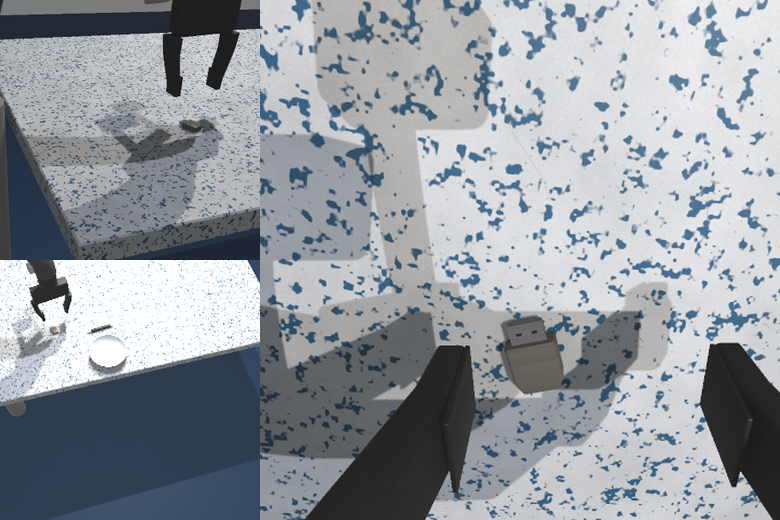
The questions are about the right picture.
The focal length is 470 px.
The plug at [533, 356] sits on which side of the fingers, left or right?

Left

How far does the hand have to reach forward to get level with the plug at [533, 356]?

39 mm

